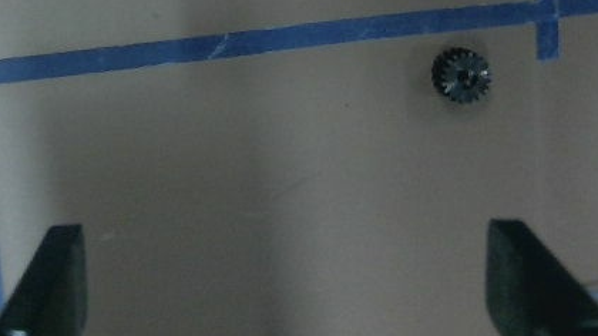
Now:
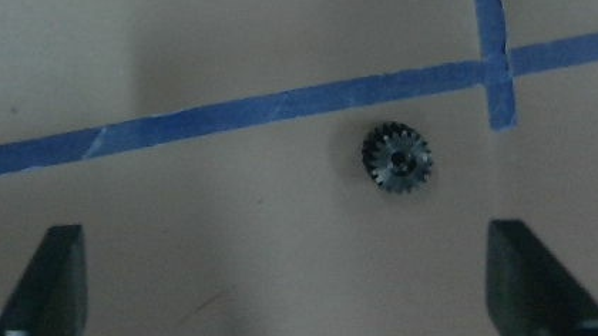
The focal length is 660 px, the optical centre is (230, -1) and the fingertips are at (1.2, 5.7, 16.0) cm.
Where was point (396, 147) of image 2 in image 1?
[461, 66]
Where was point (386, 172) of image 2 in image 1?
[453, 86]
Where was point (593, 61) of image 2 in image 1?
out of view
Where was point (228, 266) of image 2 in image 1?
[316, 155]
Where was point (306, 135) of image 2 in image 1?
[388, 53]
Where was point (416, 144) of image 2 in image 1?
[478, 65]
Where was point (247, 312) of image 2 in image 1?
[328, 193]
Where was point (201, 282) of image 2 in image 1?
[293, 167]
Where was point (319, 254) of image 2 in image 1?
[392, 149]
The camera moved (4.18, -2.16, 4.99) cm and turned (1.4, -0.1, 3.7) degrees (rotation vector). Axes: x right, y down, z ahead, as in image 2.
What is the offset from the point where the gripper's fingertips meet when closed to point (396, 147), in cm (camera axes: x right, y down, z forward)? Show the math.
In image 1: (461, 66)
Lens distortion: small
Corrected for the turn = (461, 66) rotated by (-1.4, 0.1, -3.7) degrees = (467, 67)
Disparity in y = 67 - 147 = -80 px
Pixels from centre = 67 - (-1) = 68 px
Depth = (focal length * move down - pixels from centre * move ahead) / disparity = (660 * (-2.16) - 68 * 4.99) / (-80) = (-1425.6 - 339.32) / (-80) = -1764.92 / (-80) = 22.1 cm
Right of the camera = (x - centre x) * depth / focal length = (396 - 230) * 22.1 / 660 = 5.6 cm
Down from the camera = (y - centre y) * depth / focal length = (147 - (-1)) * 22.1 / 660 = 5.0 cm
Offset = (right, down, depth) - fingertips = (5.6, 5.0, 22.1) - (1.2, 5.7, 16.0) = (4.4, -0.7, 6.1) cm
Between the fingers? no
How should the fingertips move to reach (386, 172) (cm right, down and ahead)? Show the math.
In image 1: (453, 86)
Lens distortion: small
Corrected for the turn = (453, 86) rotated by (-1.4, 0.1, -3.7) degrees = (461, 88)
Disparity in y = 88 - 172 = -84 px
Pixels from centre = 88 - (-1) = 89 px
Depth = (focal length * move down - pixels from centre * move ahead) / disparity = (660 * (-2.16) - 89 * 4.99) / (-84) = (-1425.6 - 444.11) / (-84) = -1869.71 / (-84) = 22.3 cm
Right of the camera = (x - centre x) * depth / focal length = (386 - 230) * 22.3 / 660 = 5.3 cm
Down from the camera = (y - centre y) * depth / focal length = (172 - (-1)) * 22.3 / 660 = 5.8 cm
Offset = (right, down, depth) - fingertips = (5.3, 5.8, 22.3) - (1.2, 5.7, 16.0) = (4.1, 0.1, 6.3) cm
Between the fingers? no
